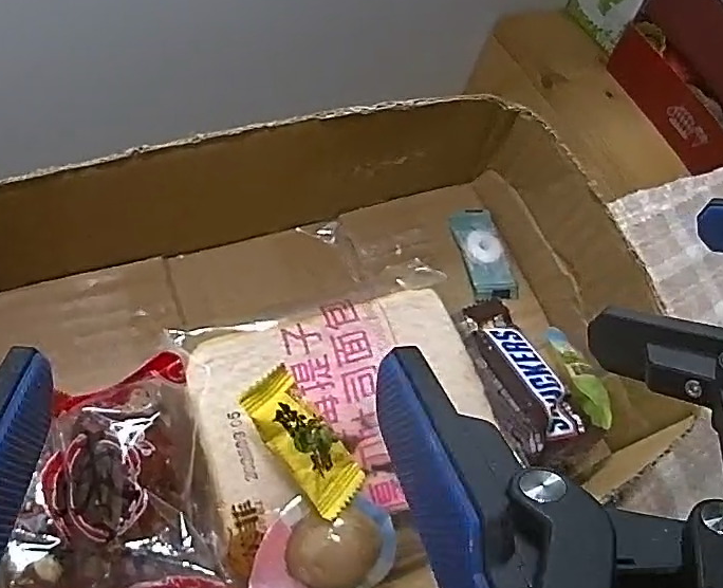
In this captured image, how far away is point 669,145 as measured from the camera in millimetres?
800

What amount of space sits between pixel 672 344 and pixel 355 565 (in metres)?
0.111

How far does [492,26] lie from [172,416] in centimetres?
82.2

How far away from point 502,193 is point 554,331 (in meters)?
0.077

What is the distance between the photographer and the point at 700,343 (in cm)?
14.5

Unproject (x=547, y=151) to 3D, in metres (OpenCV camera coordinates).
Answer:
(0.085, -0.060, 0.282)

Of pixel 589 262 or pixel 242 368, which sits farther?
pixel 589 262

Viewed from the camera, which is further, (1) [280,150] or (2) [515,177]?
(2) [515,177]

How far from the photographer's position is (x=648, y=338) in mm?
157

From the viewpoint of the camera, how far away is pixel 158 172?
227mm

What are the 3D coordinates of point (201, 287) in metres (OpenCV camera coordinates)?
(-0.066, -0.002, 0.266)

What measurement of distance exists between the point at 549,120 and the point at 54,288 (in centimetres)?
72.0

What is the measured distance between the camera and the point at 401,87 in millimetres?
884

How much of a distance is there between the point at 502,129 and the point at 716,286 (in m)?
0.177

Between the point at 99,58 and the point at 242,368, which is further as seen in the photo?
the point at 99,58

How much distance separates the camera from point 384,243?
0.296 metres

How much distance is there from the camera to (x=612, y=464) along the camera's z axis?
247 millimetres

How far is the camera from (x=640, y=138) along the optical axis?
79.2cm

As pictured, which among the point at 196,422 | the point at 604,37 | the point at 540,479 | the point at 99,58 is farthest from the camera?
the point at 604,37

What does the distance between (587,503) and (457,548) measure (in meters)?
0.019

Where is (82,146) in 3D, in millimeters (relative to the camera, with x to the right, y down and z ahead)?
(-327, -171, 703)

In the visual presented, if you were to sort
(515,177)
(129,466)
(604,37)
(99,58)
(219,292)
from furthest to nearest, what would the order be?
(604,37)
(99,58)
(515,177)
(219,292)
(129,466)

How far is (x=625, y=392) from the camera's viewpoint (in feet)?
0.882
